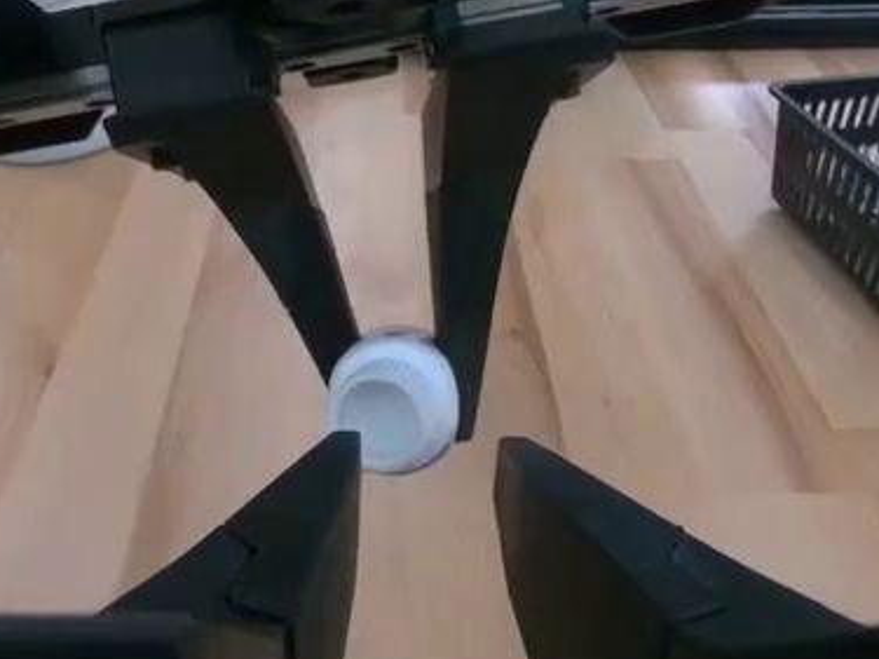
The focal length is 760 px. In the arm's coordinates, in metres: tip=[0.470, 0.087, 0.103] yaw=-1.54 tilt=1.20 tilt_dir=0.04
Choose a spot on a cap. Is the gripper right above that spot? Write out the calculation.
Cap: pixel (397, 402)
Spot straight below the gripper: below the picture
Gap right in the picture ≈ -0.006 m
Gap up in the picture ≈ 0.018 m
Picture right, in the arm's axes = (cos(yaw), sin(yaw)) = (cos(-1.54), sin(-1.54)) = (0.031, -1.000)
Picture up, in the arm's axes = (-sin(yaw), cos(yaw)) = (1.000, 0.031)
Move = gap right * picture right + gap up * picture up = -0.006 * (0.031, -1.000) + 0.018 * (1.000, 0.031) = (0.018, 0.007) m
Target = tip + move = (0.470, 0.087) + (0.018, 0.007) = (0.488, 0.094) m
Distance to move = sqrt(0.018^2 + 0.007^2) = 0.019 m
Lined up (within 0.02 m)? 0.019 < 0.02, so yes
